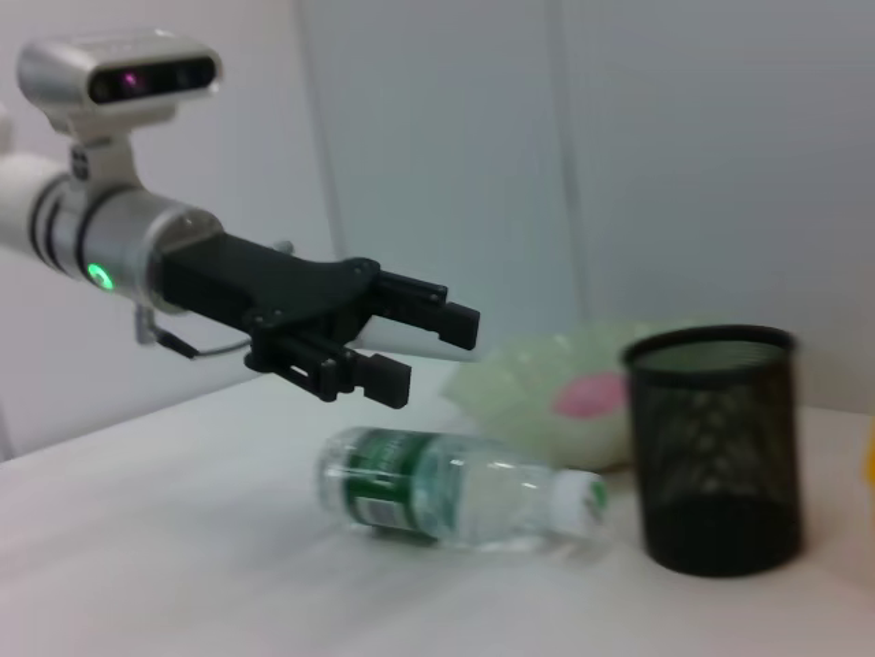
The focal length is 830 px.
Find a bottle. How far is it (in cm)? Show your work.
Location: (466, 492)
Edge pixels: (455, 543), (467, 437)
Span in pixels = sqrt((467 - 455)^2 + (543 - 437)^2) = 107 px
Physical span: about 5.8 cm
Distance from the camera = focal length * physical span / span in pixels = 830 * 5.8 / 107 = 45.0 cm
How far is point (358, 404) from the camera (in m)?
0.784
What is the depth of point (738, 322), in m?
0.605
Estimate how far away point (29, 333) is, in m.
0.802
